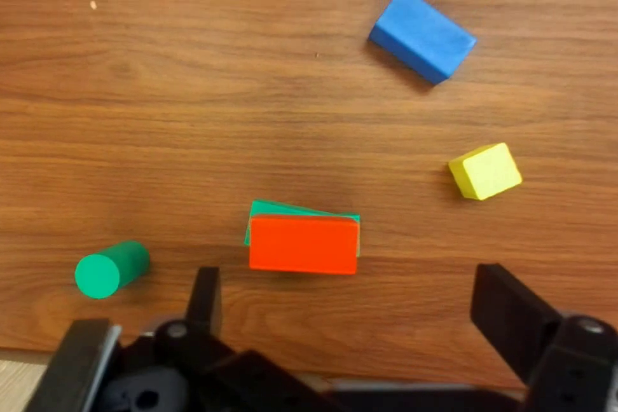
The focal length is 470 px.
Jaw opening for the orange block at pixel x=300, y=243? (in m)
0.033 metres wide.
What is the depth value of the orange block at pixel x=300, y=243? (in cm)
27.0 centimetres, roughly.
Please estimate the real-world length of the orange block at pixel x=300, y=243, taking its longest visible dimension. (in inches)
About 2.4 inches, I think.
